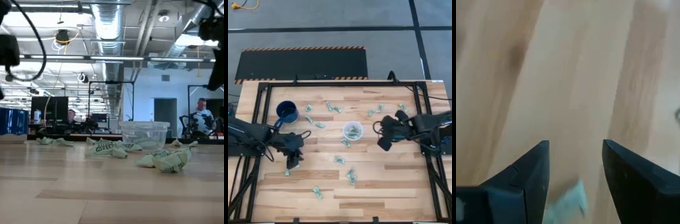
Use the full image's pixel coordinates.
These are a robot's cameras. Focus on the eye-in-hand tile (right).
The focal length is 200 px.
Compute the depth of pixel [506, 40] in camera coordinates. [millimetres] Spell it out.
One hundred fifty-one millimetres.
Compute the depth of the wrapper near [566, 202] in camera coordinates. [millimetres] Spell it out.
One hundred fifty-five millimetres.
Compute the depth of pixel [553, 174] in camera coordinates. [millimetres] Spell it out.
One hundred fifty-four millimetres.
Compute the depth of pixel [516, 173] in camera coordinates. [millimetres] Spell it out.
Sixty-seven millimetres.
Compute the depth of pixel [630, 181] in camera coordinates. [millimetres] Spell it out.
Seventy-five millimetres.
